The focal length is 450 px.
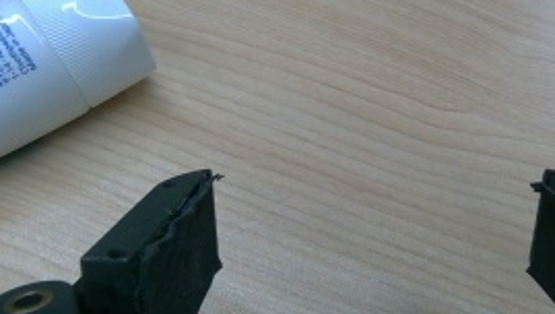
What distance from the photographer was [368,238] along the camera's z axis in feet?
0.449

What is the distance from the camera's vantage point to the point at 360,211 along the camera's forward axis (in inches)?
5.60

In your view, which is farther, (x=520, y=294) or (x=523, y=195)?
(x=523, y=195)

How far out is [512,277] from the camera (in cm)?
12.9

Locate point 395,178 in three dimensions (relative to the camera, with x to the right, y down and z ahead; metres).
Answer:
(0.041, 0.007, 0.150)

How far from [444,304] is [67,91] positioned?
0.417ft

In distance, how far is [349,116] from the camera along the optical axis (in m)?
0.166

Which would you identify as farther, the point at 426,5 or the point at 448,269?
the point at 426,5

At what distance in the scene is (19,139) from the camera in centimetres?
14.4

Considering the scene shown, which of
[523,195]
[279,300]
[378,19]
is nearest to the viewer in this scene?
[279,300]

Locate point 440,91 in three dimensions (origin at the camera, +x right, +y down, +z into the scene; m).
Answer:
(0.066, -0.026, 0.175)

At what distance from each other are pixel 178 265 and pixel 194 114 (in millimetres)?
96

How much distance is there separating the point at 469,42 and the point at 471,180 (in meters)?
0.077

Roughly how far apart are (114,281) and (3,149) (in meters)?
0.099

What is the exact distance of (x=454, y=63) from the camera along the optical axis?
7.31 inches

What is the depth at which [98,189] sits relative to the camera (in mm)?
147

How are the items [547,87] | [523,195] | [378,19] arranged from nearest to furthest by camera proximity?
[523,195]
[547,87]
[378,19]

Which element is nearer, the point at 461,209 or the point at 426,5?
the point at 461,209

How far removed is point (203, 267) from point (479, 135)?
0.121 meters

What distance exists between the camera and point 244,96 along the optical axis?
0.171m

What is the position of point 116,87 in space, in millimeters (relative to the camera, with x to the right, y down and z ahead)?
(-51, -22, 152)

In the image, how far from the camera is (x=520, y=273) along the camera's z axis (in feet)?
0.425

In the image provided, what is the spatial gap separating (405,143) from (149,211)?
106 millimetres
